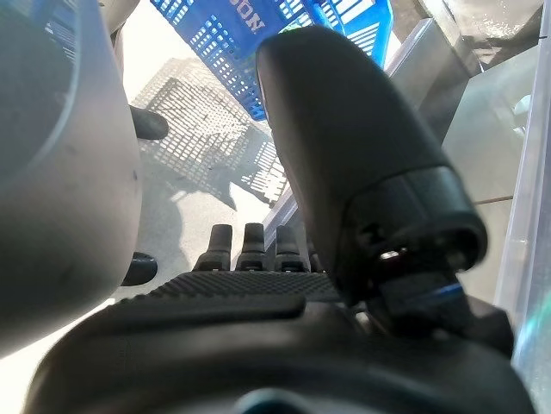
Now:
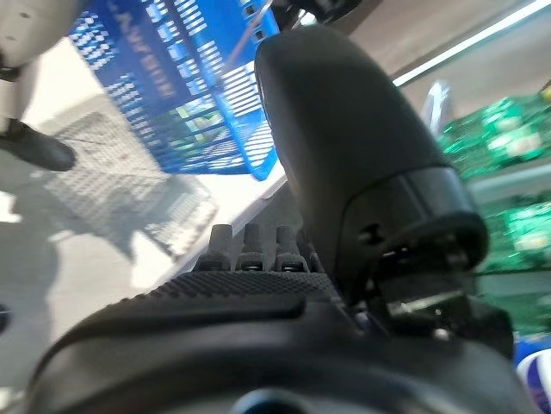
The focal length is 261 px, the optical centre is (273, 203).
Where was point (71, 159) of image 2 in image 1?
[165, 127]
